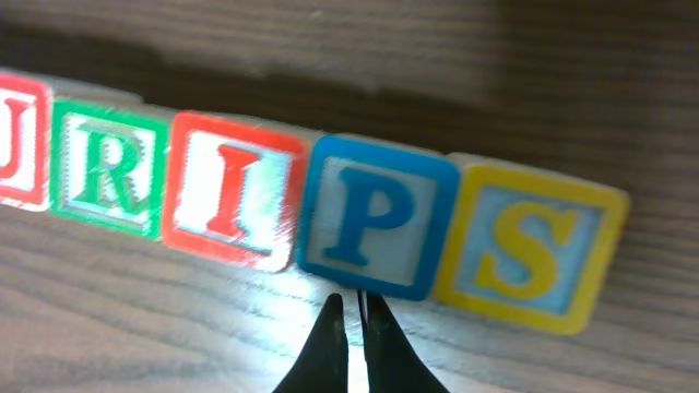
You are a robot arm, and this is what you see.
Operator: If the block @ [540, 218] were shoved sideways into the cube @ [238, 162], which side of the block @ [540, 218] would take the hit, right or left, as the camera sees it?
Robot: left
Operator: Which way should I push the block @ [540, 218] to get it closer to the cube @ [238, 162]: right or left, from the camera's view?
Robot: left
